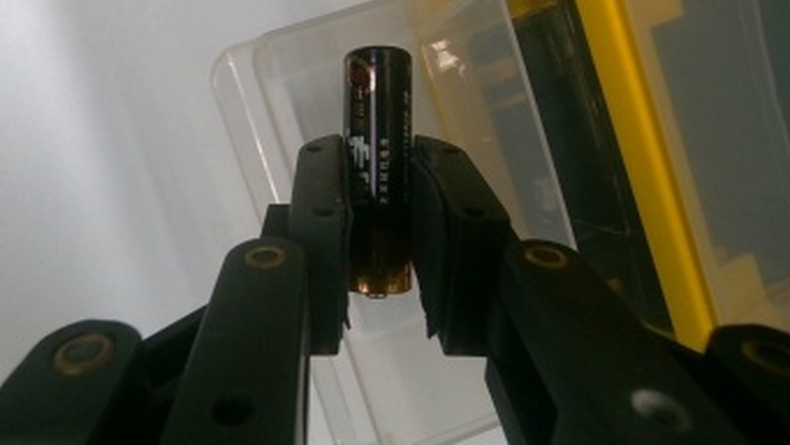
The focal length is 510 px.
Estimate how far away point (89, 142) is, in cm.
21.7
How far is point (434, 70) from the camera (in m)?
0.211
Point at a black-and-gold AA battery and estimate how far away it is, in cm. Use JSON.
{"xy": [376, 66], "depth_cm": 9.8}
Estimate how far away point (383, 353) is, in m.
0.239
